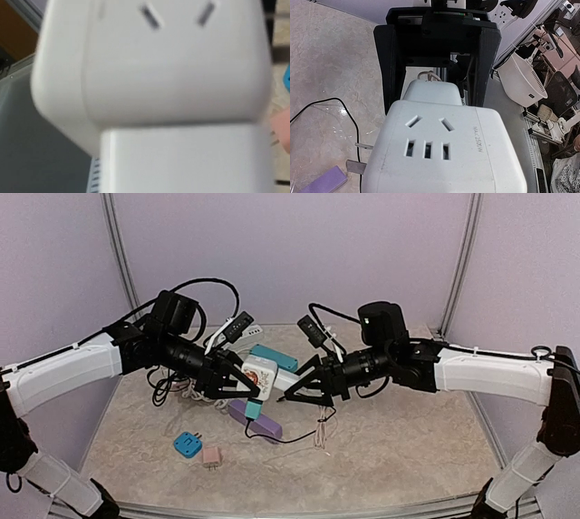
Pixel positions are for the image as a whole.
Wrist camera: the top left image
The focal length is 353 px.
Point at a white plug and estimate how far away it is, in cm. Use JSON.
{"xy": [185, 173], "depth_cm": 7.0}
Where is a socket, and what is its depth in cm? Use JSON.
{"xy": [158, 35], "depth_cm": 8.2}
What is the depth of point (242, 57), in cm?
7.7
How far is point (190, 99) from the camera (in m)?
0.075
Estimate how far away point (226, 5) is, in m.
0.085
